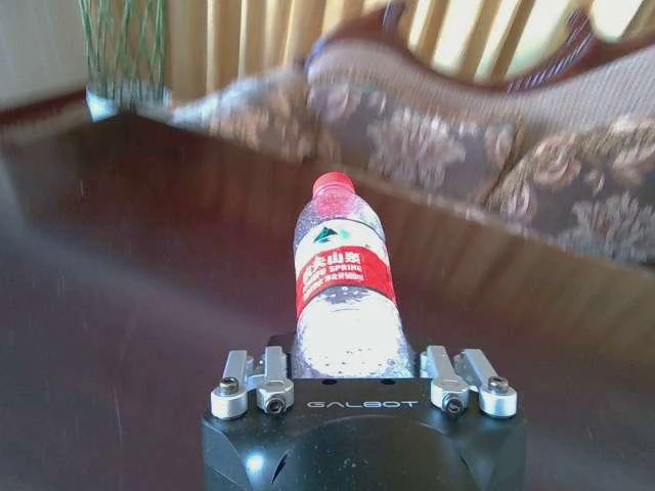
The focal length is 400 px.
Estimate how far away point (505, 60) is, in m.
1.802
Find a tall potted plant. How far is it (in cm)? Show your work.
Pixel: (126, 31)
Edges: (87, 59), (165, 56)
Size in the image = √((165 − 87)² + (59 − 56)²) = 78 px
Actual size ≈ 30.7 cm
Distance from the camera = focal length × actual size / size in the image = 400 × 30.7 / 78 = 157.4 cm
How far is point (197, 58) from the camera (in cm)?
224.4
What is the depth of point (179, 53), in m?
2.266
